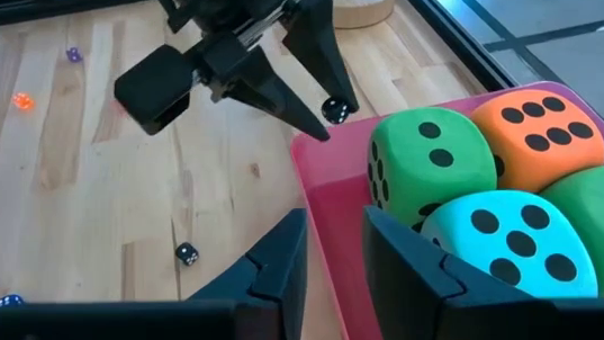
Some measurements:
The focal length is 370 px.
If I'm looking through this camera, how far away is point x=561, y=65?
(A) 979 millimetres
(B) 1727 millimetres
B
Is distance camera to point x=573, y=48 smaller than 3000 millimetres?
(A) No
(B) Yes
B
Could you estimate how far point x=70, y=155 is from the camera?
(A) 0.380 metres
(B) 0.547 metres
A
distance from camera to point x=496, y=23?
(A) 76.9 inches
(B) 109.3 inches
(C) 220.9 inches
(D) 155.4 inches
A
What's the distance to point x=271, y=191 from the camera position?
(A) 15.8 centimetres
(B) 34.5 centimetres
B
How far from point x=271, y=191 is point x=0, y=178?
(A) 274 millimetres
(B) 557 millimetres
A
